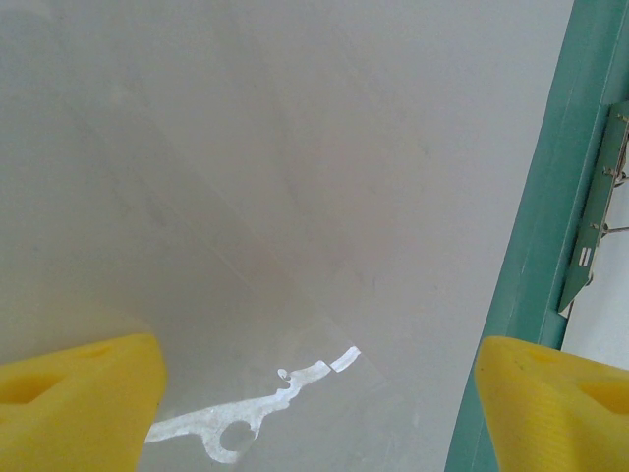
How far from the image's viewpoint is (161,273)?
3.49 inches

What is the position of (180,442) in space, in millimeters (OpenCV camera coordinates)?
(-34, 53, 97)

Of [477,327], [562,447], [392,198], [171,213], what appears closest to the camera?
[562,447]

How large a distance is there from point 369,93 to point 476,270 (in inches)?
3.05

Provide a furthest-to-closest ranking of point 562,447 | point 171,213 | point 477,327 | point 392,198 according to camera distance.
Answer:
point 477,327
point 392,198
point 171,213
point 562,447

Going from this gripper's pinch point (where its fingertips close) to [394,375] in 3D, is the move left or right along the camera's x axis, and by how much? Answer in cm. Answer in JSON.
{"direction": "right", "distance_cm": 2.7}

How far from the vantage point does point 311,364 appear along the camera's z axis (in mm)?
113

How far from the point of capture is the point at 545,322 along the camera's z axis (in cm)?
17.2

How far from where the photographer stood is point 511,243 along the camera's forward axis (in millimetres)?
151

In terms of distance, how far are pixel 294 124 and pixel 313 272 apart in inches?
1.59

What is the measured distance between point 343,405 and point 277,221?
64 mm

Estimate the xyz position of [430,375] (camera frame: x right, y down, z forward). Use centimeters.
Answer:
(4.3, 5.1, 13.9)

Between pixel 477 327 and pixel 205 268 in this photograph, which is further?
pixel 477 327

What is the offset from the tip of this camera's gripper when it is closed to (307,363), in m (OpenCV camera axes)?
(-0.003, 0.008, 0.017)

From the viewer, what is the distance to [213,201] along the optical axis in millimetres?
92

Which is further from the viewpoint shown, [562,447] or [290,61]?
[290,61]

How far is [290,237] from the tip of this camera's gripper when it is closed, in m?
0.031

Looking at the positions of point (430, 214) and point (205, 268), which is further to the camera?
point (430, 214)

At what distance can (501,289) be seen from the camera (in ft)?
0.499

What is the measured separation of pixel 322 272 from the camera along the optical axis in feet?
0.360

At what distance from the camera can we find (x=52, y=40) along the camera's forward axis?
7.3 centimetres

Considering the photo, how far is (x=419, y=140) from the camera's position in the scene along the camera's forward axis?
0.393ft

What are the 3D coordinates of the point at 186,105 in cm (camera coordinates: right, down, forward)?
(-2.8, -2.9, 8.6)

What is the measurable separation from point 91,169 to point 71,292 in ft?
0.086

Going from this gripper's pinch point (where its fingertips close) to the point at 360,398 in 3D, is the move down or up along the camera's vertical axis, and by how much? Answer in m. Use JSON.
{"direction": "down", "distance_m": 0.024}

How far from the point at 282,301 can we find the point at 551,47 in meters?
0.139

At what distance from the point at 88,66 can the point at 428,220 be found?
3.98 inches
